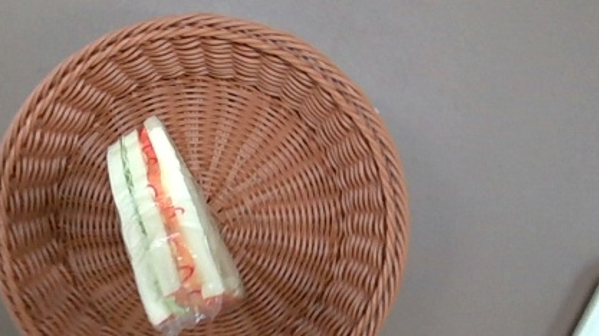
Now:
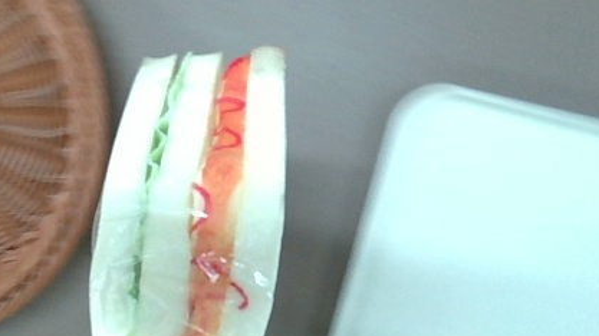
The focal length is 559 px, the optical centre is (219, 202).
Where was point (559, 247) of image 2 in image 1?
out of view
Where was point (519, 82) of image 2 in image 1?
out of view
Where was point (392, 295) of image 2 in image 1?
out of view
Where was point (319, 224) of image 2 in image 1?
out of view
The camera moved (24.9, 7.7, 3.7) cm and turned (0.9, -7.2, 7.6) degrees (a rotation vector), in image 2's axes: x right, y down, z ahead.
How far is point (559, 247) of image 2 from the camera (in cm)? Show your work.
In image 1: out of view, so can't triangulate
Estimated depth: about 36.3 cm
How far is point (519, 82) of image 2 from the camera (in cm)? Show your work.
In image 1: out of view, so can't triangulate
Estimated depth: about 35.4 cm
